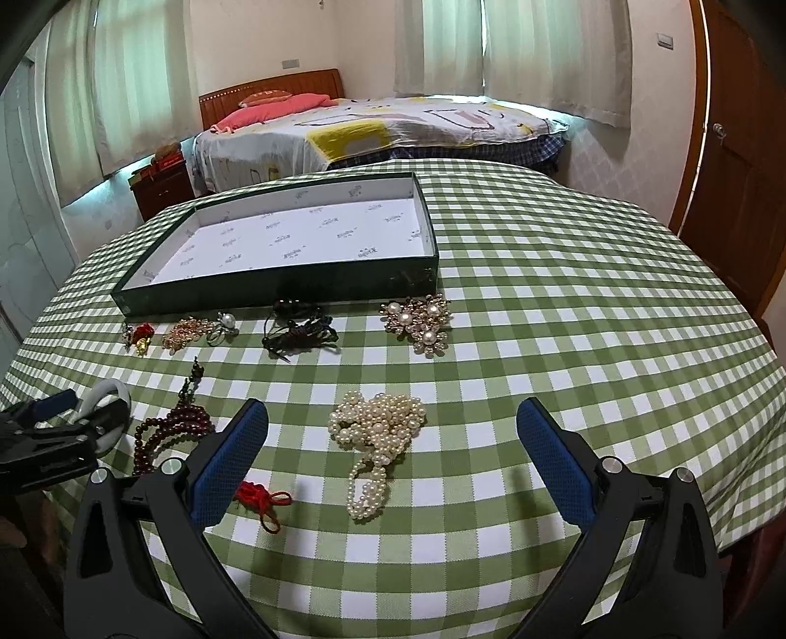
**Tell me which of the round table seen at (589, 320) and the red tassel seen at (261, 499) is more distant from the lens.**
The round table

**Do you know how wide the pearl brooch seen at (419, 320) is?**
About 4 cm

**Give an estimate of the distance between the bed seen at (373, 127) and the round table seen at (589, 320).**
About 68 cm

